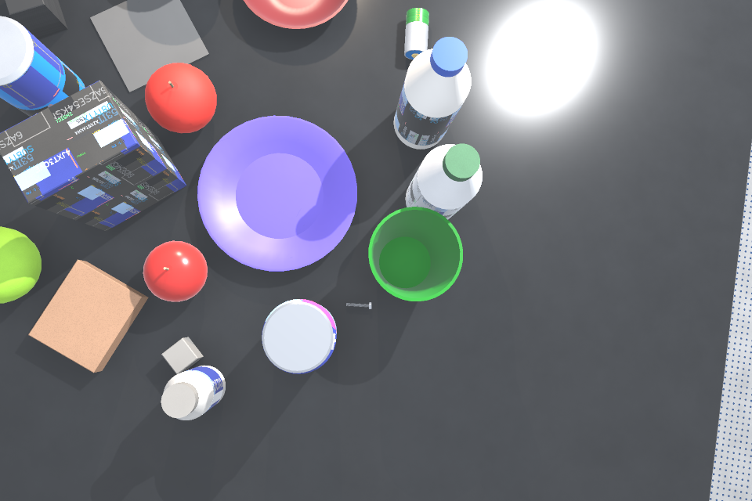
**What's the range from the camera to the can @ column 31, row 71?**
53.6 cm.

**Point column 685, row 445: less than 150 cm from camera?**
Yes.

**Range to the box @ column 89, row 160?**
48.0 cm.

**What's the camera's distance to the battery @ column 416, row 32?**
65.3 cm.

**How far from the camera would you say the bottle @ column 446, row 179 is?**
51.5 cm.

